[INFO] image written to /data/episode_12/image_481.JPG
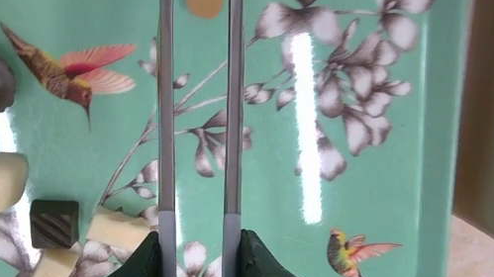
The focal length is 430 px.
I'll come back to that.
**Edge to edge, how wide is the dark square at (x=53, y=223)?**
2.6 cm

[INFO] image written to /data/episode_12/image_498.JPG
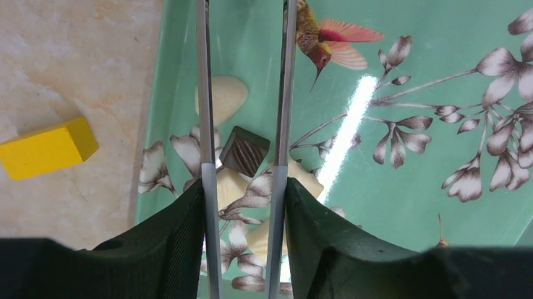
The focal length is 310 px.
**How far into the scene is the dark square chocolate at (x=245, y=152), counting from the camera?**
20.0 cm

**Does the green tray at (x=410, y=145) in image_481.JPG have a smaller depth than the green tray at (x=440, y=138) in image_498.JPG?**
no

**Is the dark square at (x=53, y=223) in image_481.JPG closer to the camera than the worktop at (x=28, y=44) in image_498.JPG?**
no

